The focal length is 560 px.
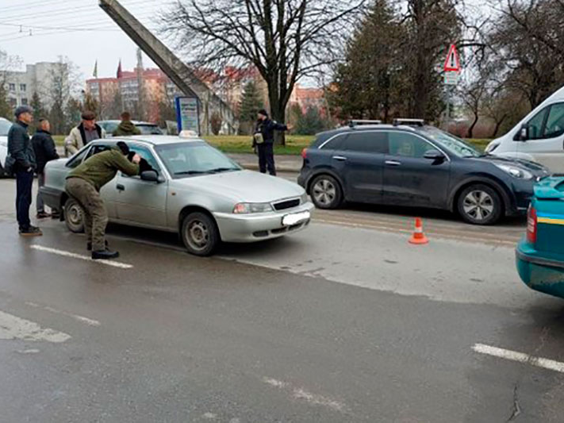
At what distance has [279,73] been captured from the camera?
26.5 meters

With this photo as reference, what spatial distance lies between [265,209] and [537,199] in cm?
323

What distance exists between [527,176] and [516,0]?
507 inches

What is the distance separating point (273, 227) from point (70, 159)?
3787 millimetres

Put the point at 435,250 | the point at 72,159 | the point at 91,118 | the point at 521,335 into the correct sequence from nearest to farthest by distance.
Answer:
the point at 521,335 → the point at 435,250 → the point at 72,159 → the point at 91,118

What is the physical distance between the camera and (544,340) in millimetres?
4373

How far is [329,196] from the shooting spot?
35.0ft

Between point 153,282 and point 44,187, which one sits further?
point 44,187

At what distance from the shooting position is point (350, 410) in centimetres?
338

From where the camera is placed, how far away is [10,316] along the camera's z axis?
5.06 m

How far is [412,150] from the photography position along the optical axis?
9731 mm

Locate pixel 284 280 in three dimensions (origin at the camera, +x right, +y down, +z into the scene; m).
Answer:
(0.03, 0.75, 6.07)

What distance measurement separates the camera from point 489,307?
202 inches

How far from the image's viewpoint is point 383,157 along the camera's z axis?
391 inches

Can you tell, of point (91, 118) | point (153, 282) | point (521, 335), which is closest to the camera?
point (521, 335)

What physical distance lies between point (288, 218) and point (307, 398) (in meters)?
3.69

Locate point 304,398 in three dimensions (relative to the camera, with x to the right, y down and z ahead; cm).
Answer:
(14, 119, 353)

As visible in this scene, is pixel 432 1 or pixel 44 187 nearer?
pixel 44 187

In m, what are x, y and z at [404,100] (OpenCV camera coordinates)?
(7.73, -6.98, 34.99)

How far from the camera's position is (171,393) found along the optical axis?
3619 mm

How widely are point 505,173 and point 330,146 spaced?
10.9 feet

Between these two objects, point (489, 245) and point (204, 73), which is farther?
point (204, 73)

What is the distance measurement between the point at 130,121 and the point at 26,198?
3.81 metres
